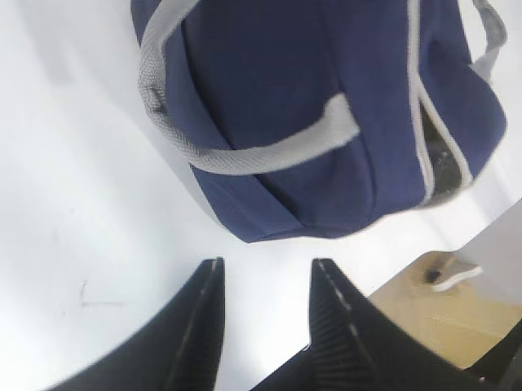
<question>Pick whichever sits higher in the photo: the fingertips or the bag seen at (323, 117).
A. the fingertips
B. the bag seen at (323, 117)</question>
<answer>B</answer>
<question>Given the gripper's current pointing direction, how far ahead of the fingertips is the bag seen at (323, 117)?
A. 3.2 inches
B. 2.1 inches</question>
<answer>A</answer>
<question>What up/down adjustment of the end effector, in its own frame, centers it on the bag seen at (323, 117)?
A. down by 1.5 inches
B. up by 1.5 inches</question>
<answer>B</answer>
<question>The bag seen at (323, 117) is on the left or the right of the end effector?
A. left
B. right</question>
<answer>B</answer>
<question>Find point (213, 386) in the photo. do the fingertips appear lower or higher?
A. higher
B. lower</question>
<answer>A</answer>
